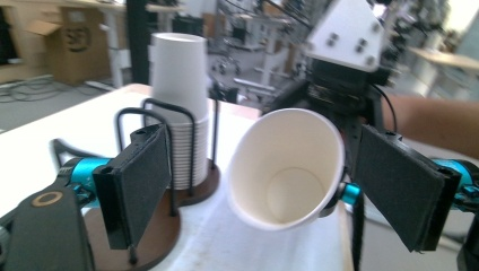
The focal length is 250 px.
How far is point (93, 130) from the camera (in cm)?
44.8
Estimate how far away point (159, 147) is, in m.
0.091
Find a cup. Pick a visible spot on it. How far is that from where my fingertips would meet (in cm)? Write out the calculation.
Where the fingertips would meet: pixel (260, 151), depth ≈ 11.4 cm
Cup: pixel (285, 169), depth ≈ 19.2 cm
Forward = object depth - fingertip depth = 19.2 - 11.4 = 7.8 cm
Right of the fingertips ≈ 2.6 cm
Down from the fingertips ≈ 2.0 cm
Straight-line distance = √(forward² + right² + down²) = √(7.8² + 2.6² + 2.0²) = 8.5 cm
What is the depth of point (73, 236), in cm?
4.9
